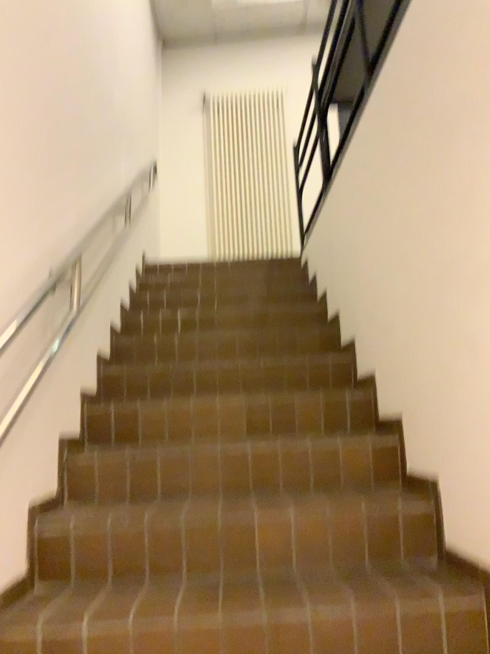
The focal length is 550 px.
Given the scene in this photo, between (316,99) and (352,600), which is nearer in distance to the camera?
(352,600)

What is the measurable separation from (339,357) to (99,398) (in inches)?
46.1

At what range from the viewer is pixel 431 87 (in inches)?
59.4

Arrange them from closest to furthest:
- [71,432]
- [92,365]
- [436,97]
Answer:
[436,97]
[71,432]
[92,365]

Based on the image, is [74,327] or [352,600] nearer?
[352,600]

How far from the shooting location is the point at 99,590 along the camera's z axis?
154 centimetres

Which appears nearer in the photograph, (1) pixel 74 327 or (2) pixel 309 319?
(1) pixel 74 327

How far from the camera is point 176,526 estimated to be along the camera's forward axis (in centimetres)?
168

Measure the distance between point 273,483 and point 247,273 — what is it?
2.69 m

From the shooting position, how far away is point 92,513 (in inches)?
67.8

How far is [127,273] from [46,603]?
254 cm

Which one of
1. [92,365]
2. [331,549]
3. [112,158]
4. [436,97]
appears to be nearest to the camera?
[436,97]

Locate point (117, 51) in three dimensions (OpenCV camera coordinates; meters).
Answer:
(-0.78, -1.66, 3.38)

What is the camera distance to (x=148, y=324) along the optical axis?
3.38 metres

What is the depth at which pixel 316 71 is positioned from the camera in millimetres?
2854

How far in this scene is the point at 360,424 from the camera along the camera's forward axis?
2248 mm

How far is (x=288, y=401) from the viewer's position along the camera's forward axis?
7.77ft

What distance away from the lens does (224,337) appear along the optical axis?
313 centimetres

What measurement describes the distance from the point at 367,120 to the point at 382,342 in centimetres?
90

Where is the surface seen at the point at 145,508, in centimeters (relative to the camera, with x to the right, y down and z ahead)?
(-31, 60, 175)

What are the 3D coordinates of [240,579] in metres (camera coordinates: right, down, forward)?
(-0.01, 0.74, 1.56)

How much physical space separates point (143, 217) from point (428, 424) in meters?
3.29

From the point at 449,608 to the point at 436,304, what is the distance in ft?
2.60
